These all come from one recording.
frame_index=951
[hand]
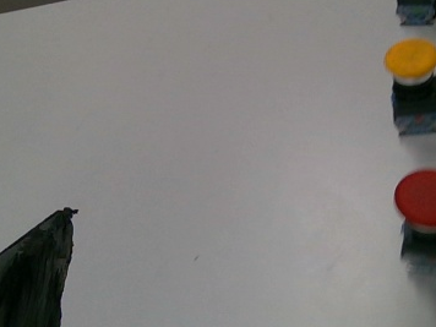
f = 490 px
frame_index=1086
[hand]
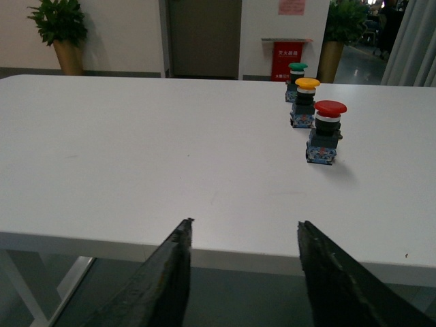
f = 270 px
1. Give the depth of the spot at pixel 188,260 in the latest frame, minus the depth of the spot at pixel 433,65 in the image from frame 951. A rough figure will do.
-10 in
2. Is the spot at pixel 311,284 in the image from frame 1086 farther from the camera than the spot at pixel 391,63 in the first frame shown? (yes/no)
No
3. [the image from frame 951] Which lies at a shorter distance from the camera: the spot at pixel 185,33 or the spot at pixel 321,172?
The spot at pixel 321,172
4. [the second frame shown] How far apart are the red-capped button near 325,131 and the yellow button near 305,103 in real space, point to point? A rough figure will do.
About 5 in
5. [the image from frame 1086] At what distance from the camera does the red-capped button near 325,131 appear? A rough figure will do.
About 13 in
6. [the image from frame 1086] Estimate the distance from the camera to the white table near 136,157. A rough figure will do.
About 15 in
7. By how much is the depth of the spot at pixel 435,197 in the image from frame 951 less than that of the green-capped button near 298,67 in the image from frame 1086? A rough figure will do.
11 in
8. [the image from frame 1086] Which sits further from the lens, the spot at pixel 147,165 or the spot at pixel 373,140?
The spot at pixel 373,140
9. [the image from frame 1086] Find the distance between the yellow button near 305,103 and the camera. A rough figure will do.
About 18 in
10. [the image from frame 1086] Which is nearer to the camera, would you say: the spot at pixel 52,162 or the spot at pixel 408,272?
The spot at pixel 408,272
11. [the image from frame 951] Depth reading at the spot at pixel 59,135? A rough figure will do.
About 23 in
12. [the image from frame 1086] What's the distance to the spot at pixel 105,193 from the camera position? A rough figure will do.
About 12 in
